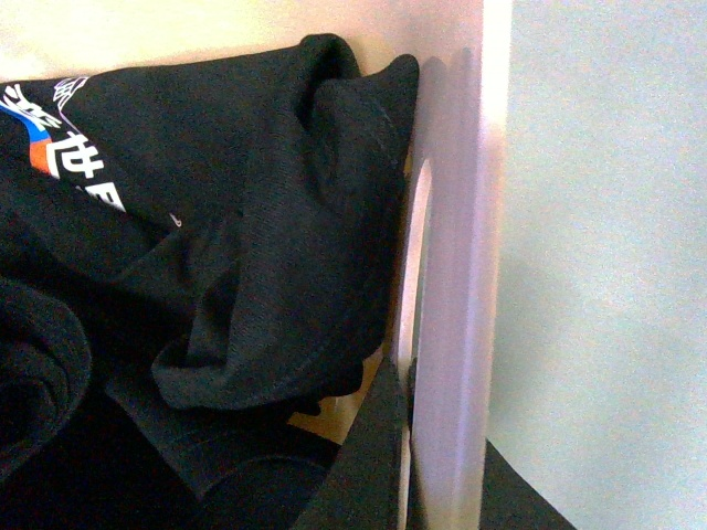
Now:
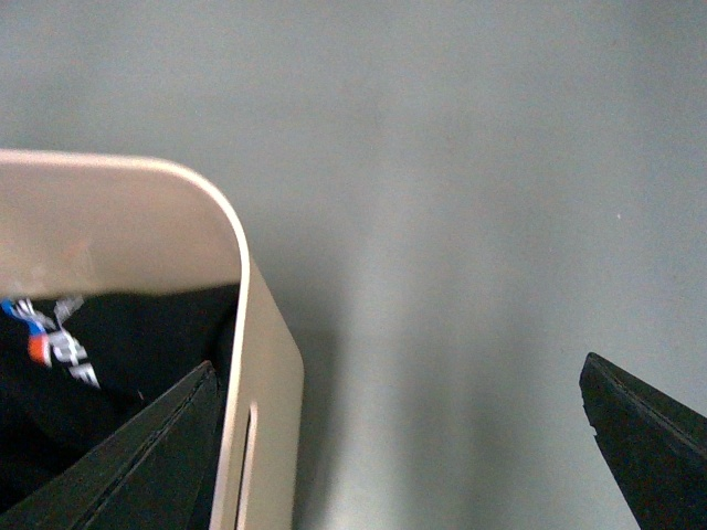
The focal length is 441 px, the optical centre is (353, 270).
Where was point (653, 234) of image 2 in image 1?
out of view
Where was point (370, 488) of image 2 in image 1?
hidden
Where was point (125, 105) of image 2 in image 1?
out of view
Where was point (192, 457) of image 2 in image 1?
on the gripper
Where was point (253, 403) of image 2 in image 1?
moved
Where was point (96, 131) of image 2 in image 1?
out of view
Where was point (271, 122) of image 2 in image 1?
out of view
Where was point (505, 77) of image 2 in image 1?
out of view
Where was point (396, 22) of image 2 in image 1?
out of view
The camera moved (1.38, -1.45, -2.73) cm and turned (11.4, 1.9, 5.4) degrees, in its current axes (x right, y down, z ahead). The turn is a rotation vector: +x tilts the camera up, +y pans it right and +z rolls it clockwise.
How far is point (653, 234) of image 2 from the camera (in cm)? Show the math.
Match in image 1: out of view, so can't triangulate
Depth ~ 41.2 cm
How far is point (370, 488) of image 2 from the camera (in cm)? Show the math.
Match in image 1: hidden, so can't triangulate
Depth ~ 34.3 cm
